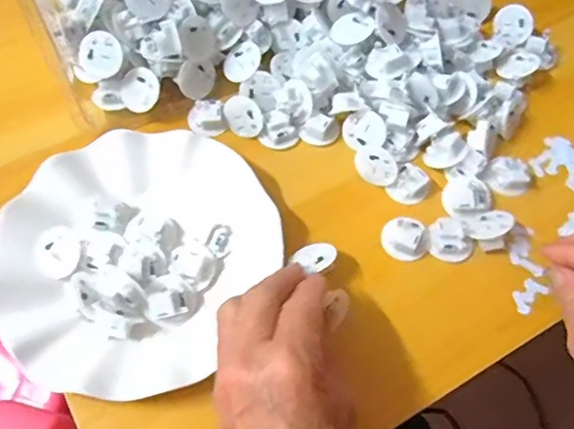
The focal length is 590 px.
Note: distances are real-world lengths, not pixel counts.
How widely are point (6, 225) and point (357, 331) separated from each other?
24.0 cm

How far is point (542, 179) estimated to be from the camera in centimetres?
44.4

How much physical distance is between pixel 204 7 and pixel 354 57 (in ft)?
0.395

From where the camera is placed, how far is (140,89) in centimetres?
44.0

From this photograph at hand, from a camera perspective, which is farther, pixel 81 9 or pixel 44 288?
pixel 81 9

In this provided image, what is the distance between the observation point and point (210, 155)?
0.423 m

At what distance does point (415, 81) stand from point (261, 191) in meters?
0.142

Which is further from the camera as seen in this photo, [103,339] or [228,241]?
[228,241]

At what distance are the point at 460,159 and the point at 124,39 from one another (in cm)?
26.4

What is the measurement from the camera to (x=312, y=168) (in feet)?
1.473

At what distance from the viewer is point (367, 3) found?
17.27 inches

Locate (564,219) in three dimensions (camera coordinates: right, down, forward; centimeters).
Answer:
(20.1, 0.4, 42.8)

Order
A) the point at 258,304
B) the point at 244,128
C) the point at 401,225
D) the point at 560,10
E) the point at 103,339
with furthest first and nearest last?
1. the point at 560,10
2. the point at 244,128
3. the point at 401,225
4. the point at 103,339
5. the point at 258,304

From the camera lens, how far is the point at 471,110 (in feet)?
1.489

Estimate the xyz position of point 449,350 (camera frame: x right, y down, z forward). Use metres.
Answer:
(0.112, 0.094, 0.406)

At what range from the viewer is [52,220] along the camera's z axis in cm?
40.1

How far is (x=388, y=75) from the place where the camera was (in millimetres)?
444

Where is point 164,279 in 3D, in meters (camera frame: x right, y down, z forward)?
(-0.079, 0.042, 0.381)

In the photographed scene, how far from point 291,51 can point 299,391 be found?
29.1 cm

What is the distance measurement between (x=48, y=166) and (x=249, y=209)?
0.142 metres

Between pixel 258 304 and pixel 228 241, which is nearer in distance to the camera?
pixel 258 304

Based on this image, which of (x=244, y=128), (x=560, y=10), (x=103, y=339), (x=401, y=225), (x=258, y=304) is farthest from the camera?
(x=560, y=10)

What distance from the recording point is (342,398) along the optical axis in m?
0.297
